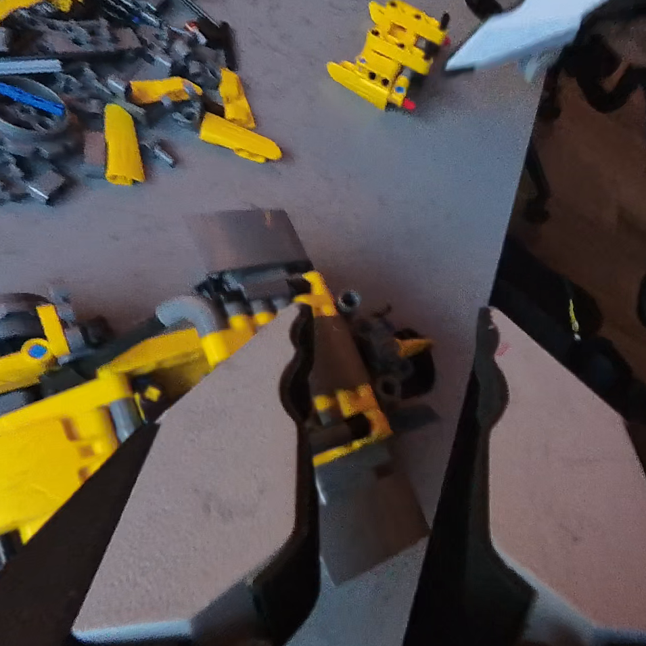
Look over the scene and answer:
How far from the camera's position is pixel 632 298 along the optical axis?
1.35 m

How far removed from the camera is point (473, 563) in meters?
0.07

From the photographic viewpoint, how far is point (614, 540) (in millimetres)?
66

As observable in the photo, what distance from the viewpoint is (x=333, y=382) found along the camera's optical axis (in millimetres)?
161

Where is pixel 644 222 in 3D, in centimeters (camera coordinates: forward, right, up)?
(149.5, 94.6, 28.9)

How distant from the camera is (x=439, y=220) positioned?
0.32m

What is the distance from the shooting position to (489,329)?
4.63 inches

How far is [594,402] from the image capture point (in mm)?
91

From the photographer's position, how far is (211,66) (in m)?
0.30

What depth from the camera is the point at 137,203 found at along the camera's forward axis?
0.867 feet
